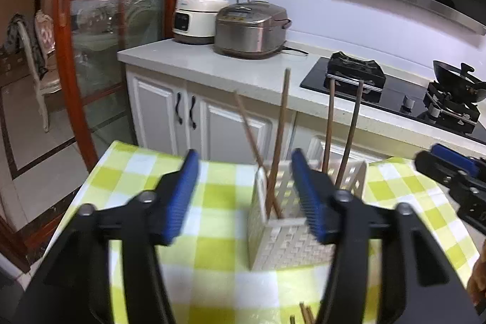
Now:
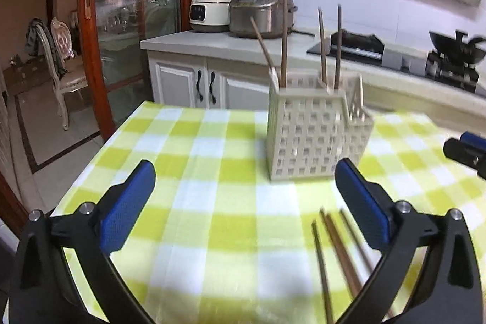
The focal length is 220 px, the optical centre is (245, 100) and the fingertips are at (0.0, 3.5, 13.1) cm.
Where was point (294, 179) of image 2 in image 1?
[276, 269]
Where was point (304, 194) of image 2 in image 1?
[286, 284]
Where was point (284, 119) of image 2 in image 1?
[270, 240]
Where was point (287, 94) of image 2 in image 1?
[277, 226]
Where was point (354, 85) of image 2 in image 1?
[359, 172]
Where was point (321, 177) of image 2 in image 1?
[306, 264]
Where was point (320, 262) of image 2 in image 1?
out of view
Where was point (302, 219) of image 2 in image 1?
[281, 312]
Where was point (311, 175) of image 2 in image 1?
[295, 265]
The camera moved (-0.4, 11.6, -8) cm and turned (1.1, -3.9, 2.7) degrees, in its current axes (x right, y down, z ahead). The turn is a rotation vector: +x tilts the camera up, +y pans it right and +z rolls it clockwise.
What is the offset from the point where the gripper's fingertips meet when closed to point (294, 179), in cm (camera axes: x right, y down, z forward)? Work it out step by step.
In image 1: (276, 269)
Lens distortion: too large to triangulate
Estimated depth ≈ 30.6 cm
Right of the camera ≈ 7.4 cm
Down from the camera ≈ 11.7 cm
Offset = (right, down, depth) - fingertips = (7.4, 11.7, 30.6) - (0.0, 3.5, 13.1) = (7.4, 8.2, 17.5) cm
Between the fingers? no
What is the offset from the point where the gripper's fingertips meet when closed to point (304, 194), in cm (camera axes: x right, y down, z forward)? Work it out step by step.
In image 1: (286, 284)
Lens distortion: too large to triangulate
Estimated depth ≈ 28.6 cm
Right of the camera ≈ 8.5 cm
Down from the camera ≈ 13.4 cm
Offset = (right, down, depth) - fingertips = (8.5, 13.4, 28.6) - (0.0, 3.5, 13.1) = (8.5, 9.9, 15.5) cm
Between the fingers? no
